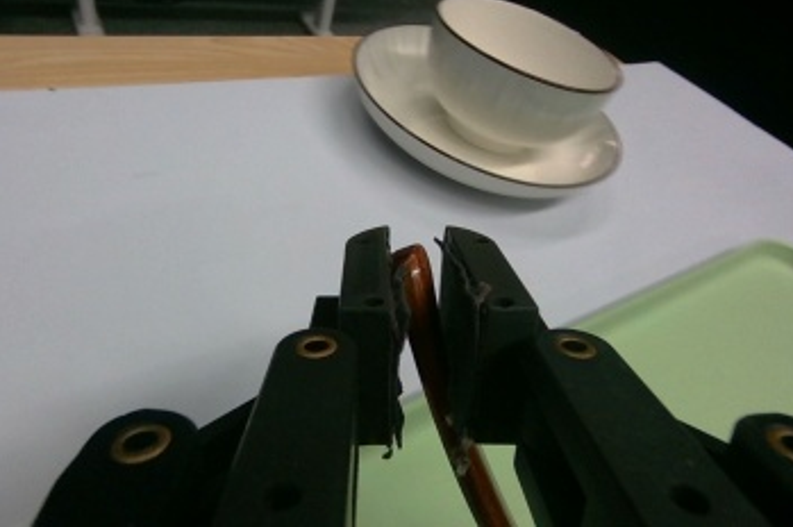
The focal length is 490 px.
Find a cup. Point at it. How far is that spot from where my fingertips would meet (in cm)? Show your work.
Where the fingertips would meet: pixel (415, 282), depth ≈ 11.2 cm
Cup: pixel (526, 78), depth ≈ 24.5 cm
Ahead = object depth − fingertip depth = 24.5 − 11.2 = 13.3 cm
Right of the fingertips ≈ 6.8 cm
Down from the fingertips ≈ -9.4 cm
Straight-line distance = √(ahead² + right² + down²) = √(13.3² + 6.8² + (-9.4)²) = 17.6 cm
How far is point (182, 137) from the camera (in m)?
0.258
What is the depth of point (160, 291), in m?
0.192
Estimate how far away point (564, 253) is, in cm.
27.5
